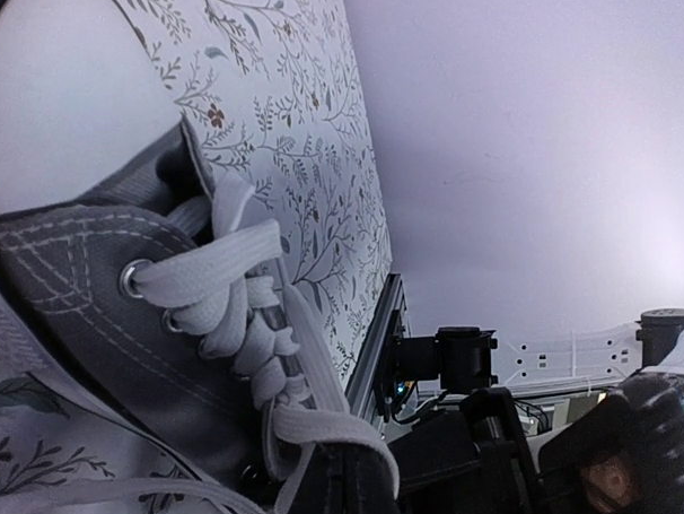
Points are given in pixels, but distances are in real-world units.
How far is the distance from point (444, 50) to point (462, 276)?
0.410 metres

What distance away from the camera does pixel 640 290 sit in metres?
0.638

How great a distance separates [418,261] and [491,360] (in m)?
0.294

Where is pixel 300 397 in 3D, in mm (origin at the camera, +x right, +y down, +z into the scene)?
(-12, 40, 104)

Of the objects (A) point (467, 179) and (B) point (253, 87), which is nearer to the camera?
(B) point (253, 87)

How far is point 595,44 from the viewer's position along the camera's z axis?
490mm

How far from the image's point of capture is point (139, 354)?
7.5 cm

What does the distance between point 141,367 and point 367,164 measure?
492mm

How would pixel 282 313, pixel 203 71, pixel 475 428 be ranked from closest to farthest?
pixel 282 313
pixel 475 428
pixel 203 71

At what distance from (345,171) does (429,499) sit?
1.151 ft

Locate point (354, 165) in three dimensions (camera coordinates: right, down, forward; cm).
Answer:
(1.6, -11.4, 47.0)

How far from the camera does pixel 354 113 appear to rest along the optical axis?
19.83 inches

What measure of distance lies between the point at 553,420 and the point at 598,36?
776 mm

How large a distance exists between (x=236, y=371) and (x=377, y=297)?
16.16 inches

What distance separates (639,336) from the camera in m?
0.357

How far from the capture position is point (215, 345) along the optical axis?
0.089 m

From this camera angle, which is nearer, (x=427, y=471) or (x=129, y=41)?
(x=129, y=41)

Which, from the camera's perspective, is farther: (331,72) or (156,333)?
(331,72)

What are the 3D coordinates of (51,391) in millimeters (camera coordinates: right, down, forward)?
(-82, 38, 83)

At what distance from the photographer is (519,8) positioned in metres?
0.503

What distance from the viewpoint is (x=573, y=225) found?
2.044 feet

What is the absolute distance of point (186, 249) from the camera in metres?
0.082

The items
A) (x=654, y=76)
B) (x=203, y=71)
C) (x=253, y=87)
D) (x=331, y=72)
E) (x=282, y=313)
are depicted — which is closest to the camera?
(x=282, y=313)
